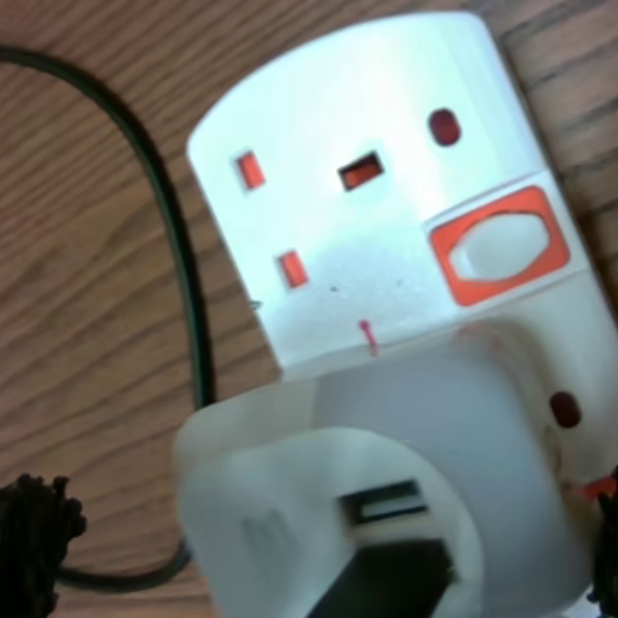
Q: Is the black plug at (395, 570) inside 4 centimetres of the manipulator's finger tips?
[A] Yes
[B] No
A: A
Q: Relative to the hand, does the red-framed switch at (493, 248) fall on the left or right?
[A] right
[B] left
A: A
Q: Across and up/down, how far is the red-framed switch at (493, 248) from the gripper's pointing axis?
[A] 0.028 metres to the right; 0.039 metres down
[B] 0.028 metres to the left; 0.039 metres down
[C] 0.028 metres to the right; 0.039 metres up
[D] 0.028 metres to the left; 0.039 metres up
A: C
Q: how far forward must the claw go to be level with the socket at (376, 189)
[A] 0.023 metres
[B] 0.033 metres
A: B
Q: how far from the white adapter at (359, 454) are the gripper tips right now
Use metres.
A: 0.021 metres
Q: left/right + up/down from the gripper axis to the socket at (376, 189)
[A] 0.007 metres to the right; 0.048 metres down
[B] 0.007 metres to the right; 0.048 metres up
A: B
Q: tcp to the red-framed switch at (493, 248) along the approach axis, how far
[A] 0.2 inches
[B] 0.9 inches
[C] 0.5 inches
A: B
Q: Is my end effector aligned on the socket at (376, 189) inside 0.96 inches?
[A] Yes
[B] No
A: B
